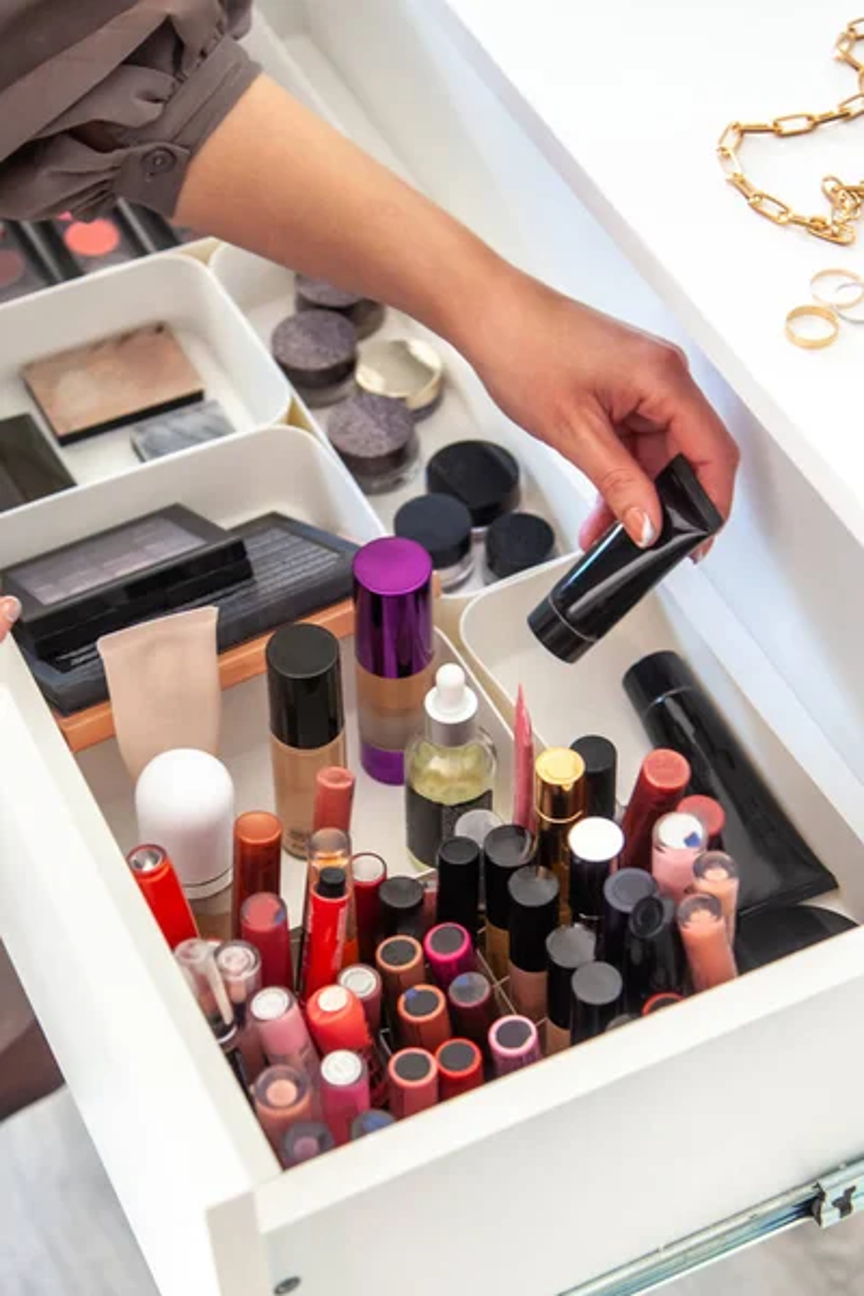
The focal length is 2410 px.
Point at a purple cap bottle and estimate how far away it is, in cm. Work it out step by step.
Position in the image: (392, 651)
Edges: (387, 783), (396, 536)
Span in the image = sqrt((396 - 387)**2 + (783 - 536)**2) = 247 px
Actual span ~ 10.4 cm
Distance = focal length * actual span / span in the image = 2410 * 10.4 / 247 = 101.5 cm
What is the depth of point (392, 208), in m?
1.045
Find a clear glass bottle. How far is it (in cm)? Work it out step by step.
Position in the image: (446, 767)
Edges: (428, 867), (461, 668)
Span in the image = sqrt((461 - 428)**2 + (867 - 668)**2) = 202 px
Actual span ~ 8.4 cm
Distance = focal length * actual span / span in the image = 2410 * 8.4 / 202 = 100.2 cm
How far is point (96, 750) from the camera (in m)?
1.046
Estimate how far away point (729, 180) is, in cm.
91.3
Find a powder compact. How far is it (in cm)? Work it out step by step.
Position in the image: (113, 383)
Edges: (35, 400), (191, 363)
Span in the image = sqrt((191 - 35)**2 + (400 - 363)**2) = 160 px
Actual span ~ 8.2 cm
Distance = focal length * actual span / span in the image = 2410 * 8.2 / 160 = 123.5 cm
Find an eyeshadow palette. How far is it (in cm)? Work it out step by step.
Position in the image: (243, 605)
Edges: (44, 692), (355, 545)
Span in the image = sqrt((355 - 44)**2 + (692 - 545)**2) = 344 px
Actual span ~ 15.4 cm
Distance = focal length * actual span / span in the image = 2410 * 15.4 / 344 = 107.9 cm
